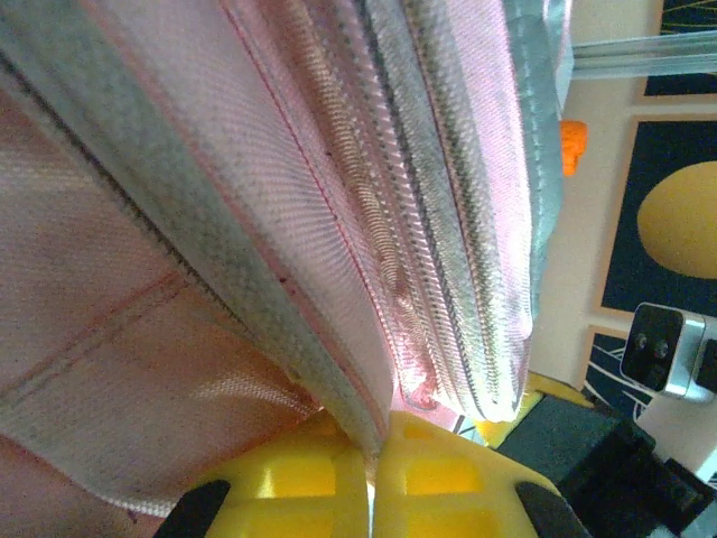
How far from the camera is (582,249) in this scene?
718 mm

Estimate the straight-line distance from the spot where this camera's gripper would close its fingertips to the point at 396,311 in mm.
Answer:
27

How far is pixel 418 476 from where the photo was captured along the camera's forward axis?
7.1cm

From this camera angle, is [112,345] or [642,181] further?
[642,181]

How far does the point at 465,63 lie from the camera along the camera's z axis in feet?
0.23

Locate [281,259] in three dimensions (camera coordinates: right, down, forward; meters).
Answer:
(-0.010, -0.002, 0.061)

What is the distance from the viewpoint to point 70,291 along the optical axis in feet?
0.20

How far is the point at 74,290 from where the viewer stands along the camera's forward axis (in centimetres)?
6.2

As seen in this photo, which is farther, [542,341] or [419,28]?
[542,341]

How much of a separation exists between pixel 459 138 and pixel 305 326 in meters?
0.04

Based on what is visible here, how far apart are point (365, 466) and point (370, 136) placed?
0.177 ft

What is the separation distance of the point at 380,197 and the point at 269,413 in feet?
0.14

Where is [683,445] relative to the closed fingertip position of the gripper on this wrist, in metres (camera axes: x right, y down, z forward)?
(0.144, 0.043, 0.101)

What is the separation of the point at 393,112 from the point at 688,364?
0.20 m

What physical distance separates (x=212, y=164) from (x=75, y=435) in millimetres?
45

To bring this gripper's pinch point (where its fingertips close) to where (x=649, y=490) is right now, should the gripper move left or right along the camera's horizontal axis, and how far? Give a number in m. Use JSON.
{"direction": "right", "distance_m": 0.123}

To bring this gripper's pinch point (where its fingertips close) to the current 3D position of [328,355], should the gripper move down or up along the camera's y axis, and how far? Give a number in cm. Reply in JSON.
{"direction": "up", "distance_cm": 2.1}

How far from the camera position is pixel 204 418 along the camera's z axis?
76mm

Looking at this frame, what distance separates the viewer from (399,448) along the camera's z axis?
7.4 cm

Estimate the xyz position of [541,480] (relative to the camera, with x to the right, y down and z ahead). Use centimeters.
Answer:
(2.7, 3.1, 6.5)

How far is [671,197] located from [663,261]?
10.0 cm

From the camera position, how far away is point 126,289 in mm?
65

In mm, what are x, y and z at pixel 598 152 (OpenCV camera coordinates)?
(403, -197, 731)

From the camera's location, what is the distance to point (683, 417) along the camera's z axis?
0.20m

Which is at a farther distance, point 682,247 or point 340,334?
point 682,247
